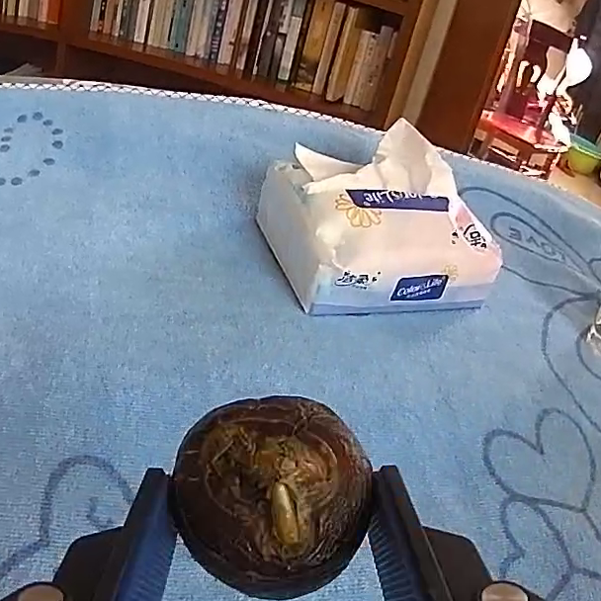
If the aim is to nudge the dark brown round fruit seen at (269, 476) so it ends up further from the tissue pack, should the gripper contact the dark brown round fruit seen at (269, 476) on its right or left side from the camera's perspective?
Answer: Right.
With a horizontal ruler's zero at the left edge of the photo, which has the larger reading, the dark brown round fruit seen at (269, 476) or the tissue pack?
Answer: The tissue pack.
Rebuilding this photo as paper cutout layers, should the tissue pack be placed behind the dark brown round fruit seen at (269, 476)?
Answer: Yes.
